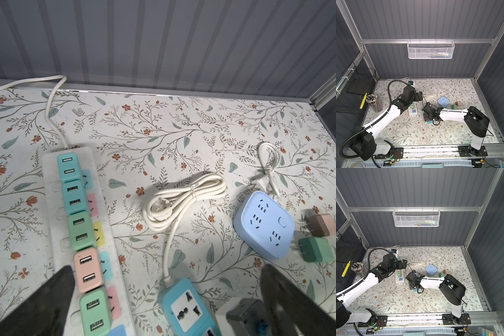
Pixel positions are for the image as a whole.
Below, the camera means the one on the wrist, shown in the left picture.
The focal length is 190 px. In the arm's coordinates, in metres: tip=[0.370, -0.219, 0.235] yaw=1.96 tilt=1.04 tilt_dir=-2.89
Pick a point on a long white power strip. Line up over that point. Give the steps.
Long white power strip: pixel (107, 220)
Spot straight below the gripper: (130, 289)
Error right in the image: about -0.046 m
Error up in the image: about 0.081 m
Image right, in the arm's axes = (cos(yaw), sin(yaw)) = (cos(1.96), sin(1.96)) = (-0.379, 0.925)
Image up, in the arm's axes = (-sin(yaw), cos(yaw)) = (-0.925, -0.379)
Move = error right * image right + error up * image up = -0.046 * (-0.379, 0.925) + 0.081 * (-0.925, -0.379) = (-0.057, -0.073) m
Goal = tip + move = (0.370, -0.219) + (-0.057, -0.073) = (0.313, -0.292) m
Distance to move = sqrt((-0.057)^2 + (-0.073)^2) = 0.093 m
Lined up already (within 0.02 m)? 0.093 >= 0.02, so no
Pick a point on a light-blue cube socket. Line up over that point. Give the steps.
Light-blue cube socket: pixel (264, 224)
Spot straight below the gripper: (130, 289)
Error right in the image: about 0.231 m
Error up in the image: about 0.094 m
Image right, in the arm's axes = (cos(yaw), sin(yaw)) = (cos(1.96), sin(1.96)) = (-0.379, 0.925)
Image up, in the arm's axes = (-sin(yaw), cos(yaw)) = (-0.925, -0.379)
Move = error right * image right + error up * image up = 0.231 * (-0.379, 0.925) + 0.094 * (-0.925, -0.379) = (-0.174, 0.178) m
Goal = tip + move = (0.370, -0.219) + (-0.174, 0.178) = (0.196, -0.041) m
Distance to move = sqrt((-0.174)^2 + 0.178^2) = 0.249 m
Lined up already (within 0.02 m)? 0.249 >= 0.02, so no
